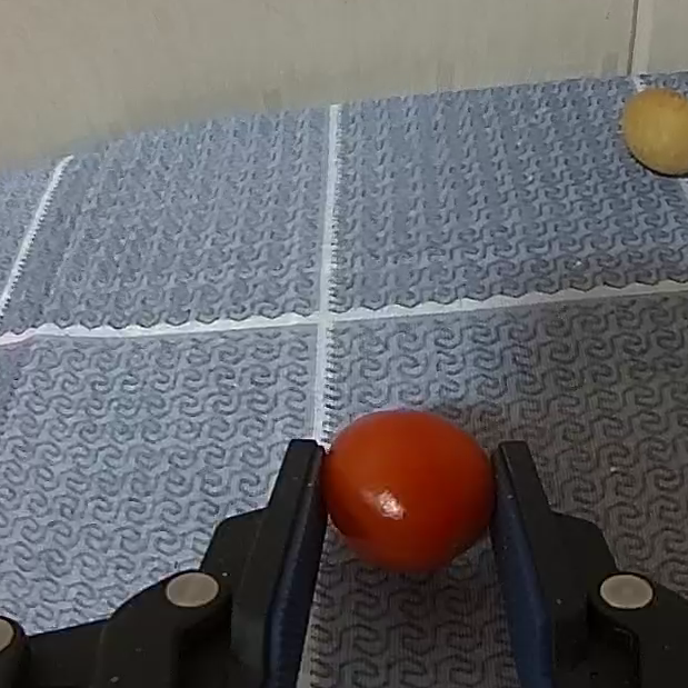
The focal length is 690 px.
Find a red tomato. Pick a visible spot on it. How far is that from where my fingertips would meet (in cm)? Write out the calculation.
Where the fingertips would meet: at (409, 468), depth ~ 12.9 cm
Red tomato: at (406, 480), depth ~ 10.5 cm
Forward = object depth - fingertip depth = 10.5 - 12.9 = -2.4 cm
Right of the fingertips ~ -0.1 cm
Down from the fingertips ~ -0.5 cm
Total distance = sqrt(forward**2 + right**2 + down**2) = sqrt((-2.4)**2 + (-0.1)**2 + (-0.5)**2) = 2.5 cm
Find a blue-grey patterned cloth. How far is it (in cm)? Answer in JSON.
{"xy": [97, 346], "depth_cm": 17.7}
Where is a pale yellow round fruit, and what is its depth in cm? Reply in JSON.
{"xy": [665, 129], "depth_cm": 19.3}
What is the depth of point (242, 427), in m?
0.160
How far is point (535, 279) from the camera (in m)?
0.184
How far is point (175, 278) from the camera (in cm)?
19.0
